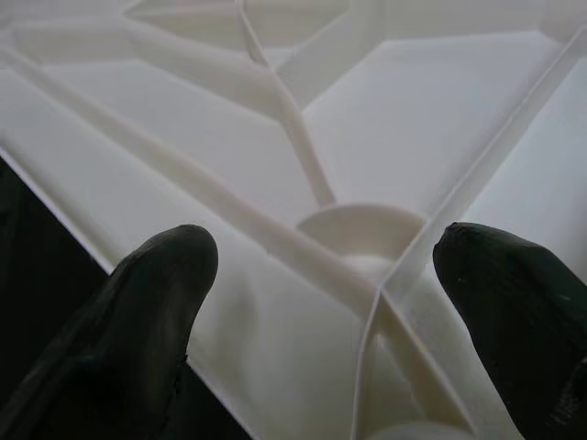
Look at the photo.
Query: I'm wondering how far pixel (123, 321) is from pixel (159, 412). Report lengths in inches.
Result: 0.8
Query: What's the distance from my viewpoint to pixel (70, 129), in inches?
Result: 9.7
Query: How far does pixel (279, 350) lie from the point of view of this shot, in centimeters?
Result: 12.9
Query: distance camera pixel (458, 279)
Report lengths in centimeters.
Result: 9.2
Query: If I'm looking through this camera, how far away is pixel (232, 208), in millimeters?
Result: 168
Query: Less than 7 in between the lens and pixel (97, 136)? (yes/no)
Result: no
